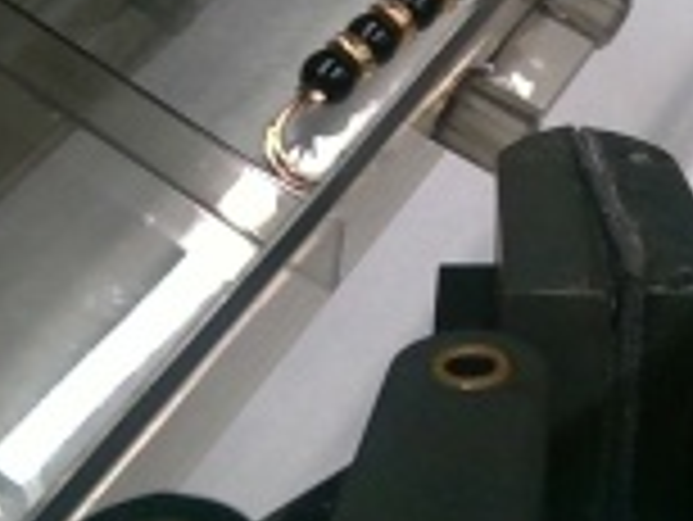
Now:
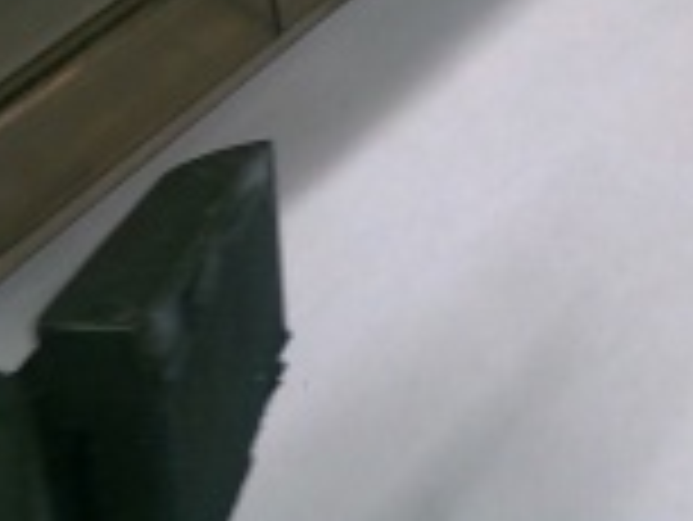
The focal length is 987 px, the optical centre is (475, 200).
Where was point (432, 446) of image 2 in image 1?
out of view
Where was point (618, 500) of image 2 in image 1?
out of view
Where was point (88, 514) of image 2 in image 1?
on the gripper
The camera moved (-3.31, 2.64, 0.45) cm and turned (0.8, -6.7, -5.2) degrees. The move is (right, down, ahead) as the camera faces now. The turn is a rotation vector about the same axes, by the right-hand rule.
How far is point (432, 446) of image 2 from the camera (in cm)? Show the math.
Same point in image 1: out of view, so can't triangulate
Depth by eye ~ 15.8 cm
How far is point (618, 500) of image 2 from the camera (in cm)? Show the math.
Same point in image 1: out of view, so can't triangulate
Depth by eye ~ 15.6 cm
